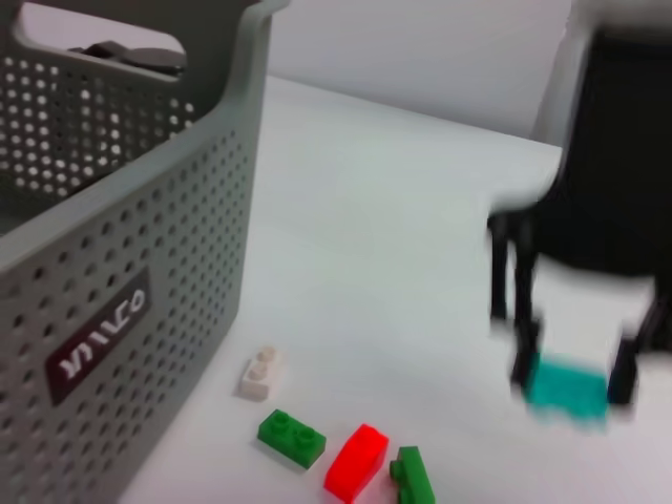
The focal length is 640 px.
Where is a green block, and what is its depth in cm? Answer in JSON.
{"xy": [286, 435], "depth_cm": 31.7}
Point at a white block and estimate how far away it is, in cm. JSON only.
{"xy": [259, 377], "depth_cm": 34.7}
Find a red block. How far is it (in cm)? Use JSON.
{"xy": [360, 459], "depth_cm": 30.1}
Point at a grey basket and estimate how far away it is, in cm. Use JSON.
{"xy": [122, 268], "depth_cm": 22.1}
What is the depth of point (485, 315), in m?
0.442
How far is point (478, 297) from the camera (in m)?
0.460
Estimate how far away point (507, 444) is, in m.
0.345
